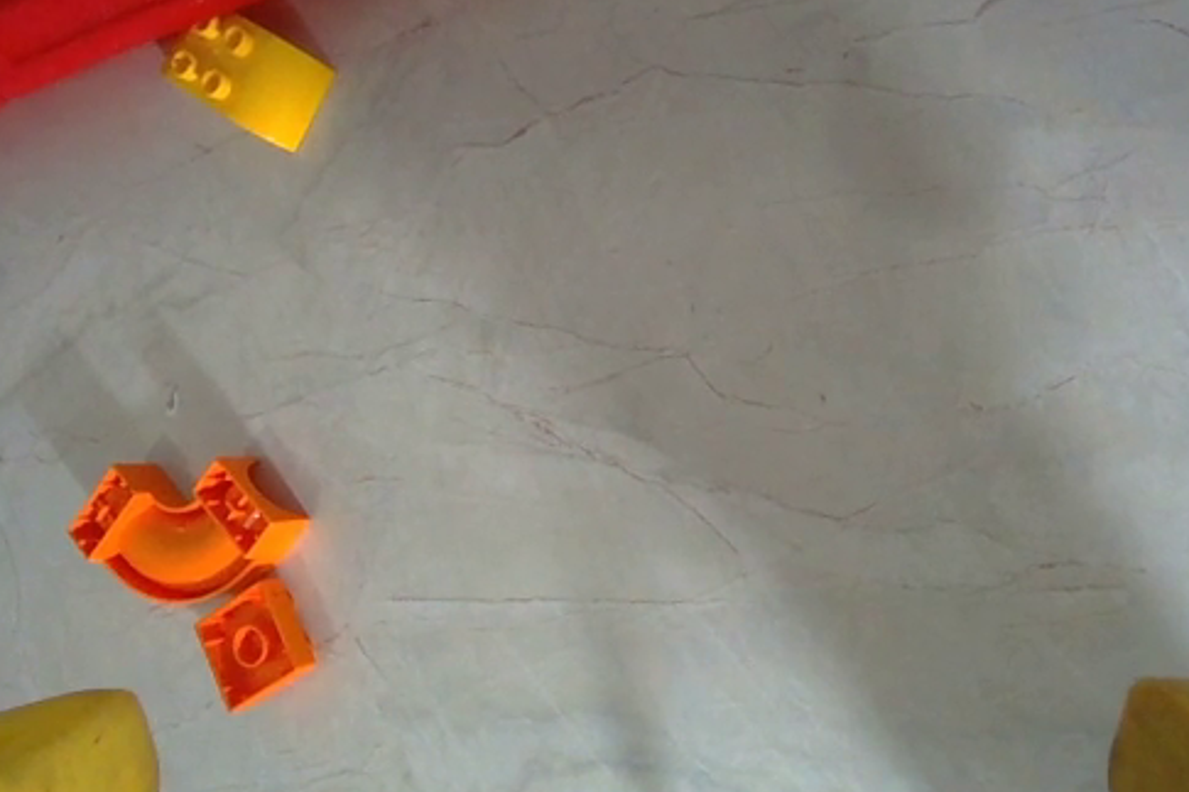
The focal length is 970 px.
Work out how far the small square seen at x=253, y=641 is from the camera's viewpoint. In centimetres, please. 31.1
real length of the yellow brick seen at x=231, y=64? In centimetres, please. 5.2
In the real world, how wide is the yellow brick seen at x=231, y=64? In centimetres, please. 3.1
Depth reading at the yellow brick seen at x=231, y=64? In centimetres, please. 31.9
